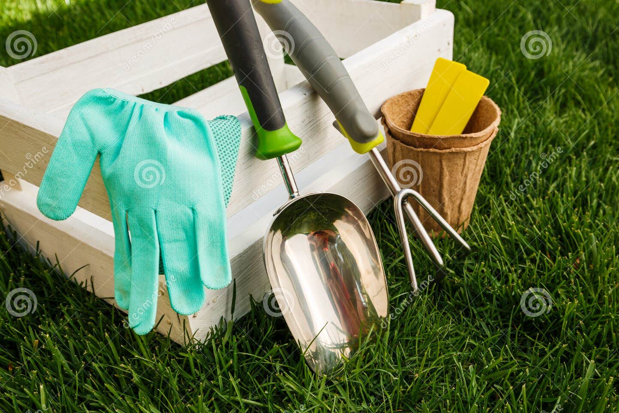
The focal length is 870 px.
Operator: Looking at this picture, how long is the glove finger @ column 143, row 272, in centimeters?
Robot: 7.5
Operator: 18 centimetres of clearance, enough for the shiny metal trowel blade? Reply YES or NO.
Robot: YES
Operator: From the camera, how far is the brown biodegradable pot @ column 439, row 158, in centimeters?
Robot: 66.5
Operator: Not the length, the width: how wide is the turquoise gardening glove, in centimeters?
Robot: 12.2
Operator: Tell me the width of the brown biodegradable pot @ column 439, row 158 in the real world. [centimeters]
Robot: 8.7
